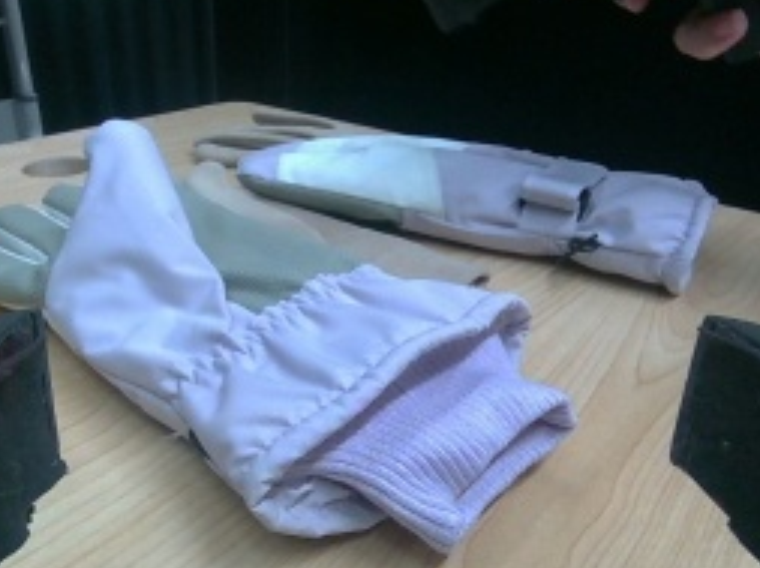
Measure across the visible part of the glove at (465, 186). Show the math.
True size ≈ 21.5 cm
Edge pixels: (281, 144), (697, 240)
Size in pixels = √((697 - 281)² + (240 - 144)²) = 427 px
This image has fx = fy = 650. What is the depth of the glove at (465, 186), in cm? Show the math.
Distance from the camera = focal length · true size / size in pixels = 650 · 21.5 / 427 = 32.7 cm
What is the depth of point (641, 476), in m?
0.193
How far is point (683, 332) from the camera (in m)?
0.269
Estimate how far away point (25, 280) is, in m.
0.256
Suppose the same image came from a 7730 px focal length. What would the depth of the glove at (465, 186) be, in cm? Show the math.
Distance from the camera = focal length · true size / size in pixels = 7730 · 21.5 / 427 = 389.2 cm
